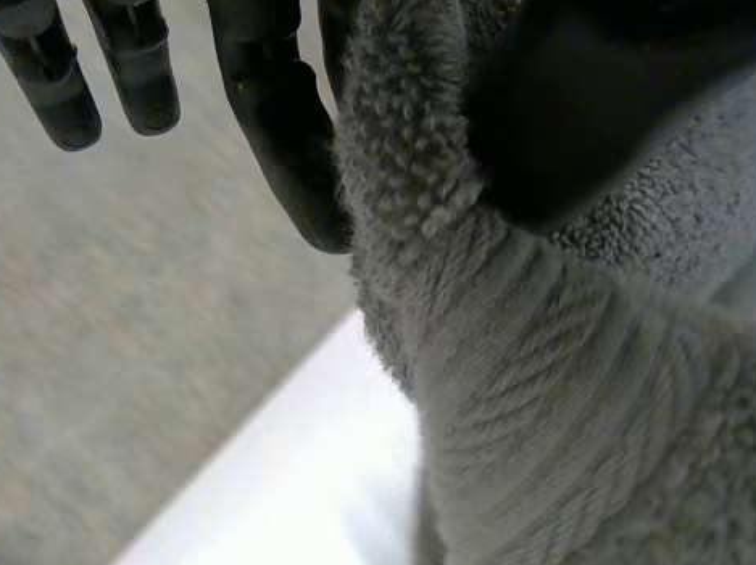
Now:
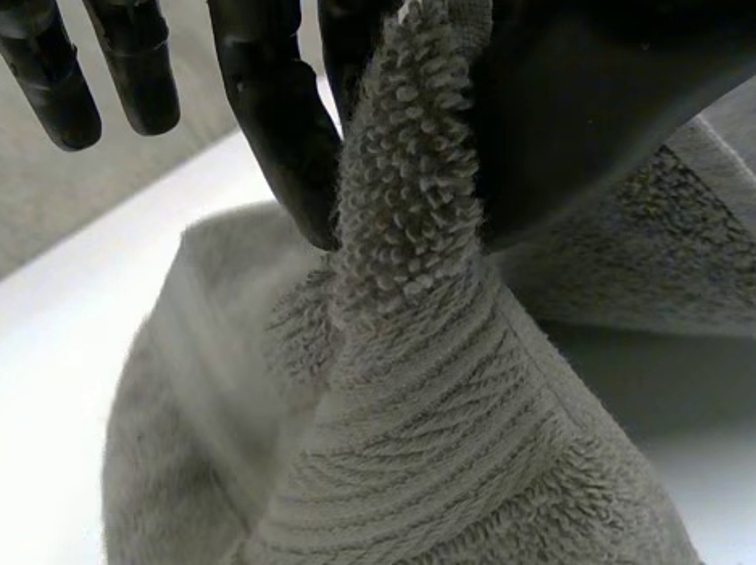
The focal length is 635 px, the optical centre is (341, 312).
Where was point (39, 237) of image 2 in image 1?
[289, 356]
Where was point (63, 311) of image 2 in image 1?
[337, 431]
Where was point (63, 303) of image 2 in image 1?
[334, 422]
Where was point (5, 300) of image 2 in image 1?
[273, 425]
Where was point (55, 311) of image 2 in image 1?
[328, 432]
